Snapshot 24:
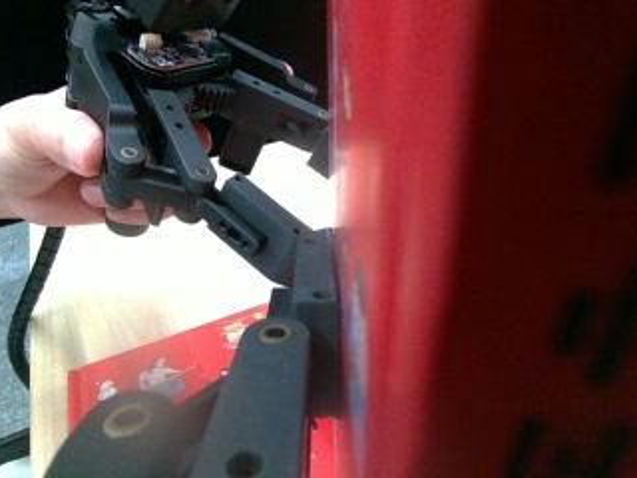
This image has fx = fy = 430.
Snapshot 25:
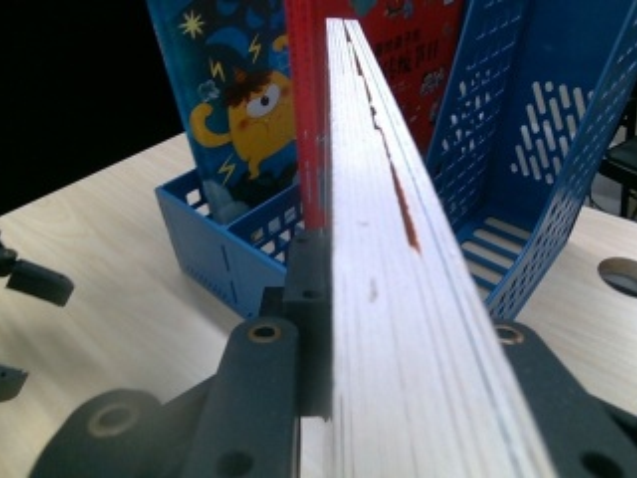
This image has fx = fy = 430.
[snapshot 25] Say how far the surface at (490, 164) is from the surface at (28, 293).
397 mm
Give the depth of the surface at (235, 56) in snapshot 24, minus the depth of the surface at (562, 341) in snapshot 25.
-118 mm
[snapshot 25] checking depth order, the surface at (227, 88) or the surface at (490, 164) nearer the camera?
The surface at (227, 88)
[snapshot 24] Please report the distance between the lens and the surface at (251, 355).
72 mm
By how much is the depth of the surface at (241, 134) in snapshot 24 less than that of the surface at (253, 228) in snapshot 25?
108 mm
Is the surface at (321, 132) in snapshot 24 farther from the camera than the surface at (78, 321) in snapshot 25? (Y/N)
N
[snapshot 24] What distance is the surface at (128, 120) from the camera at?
139 mm
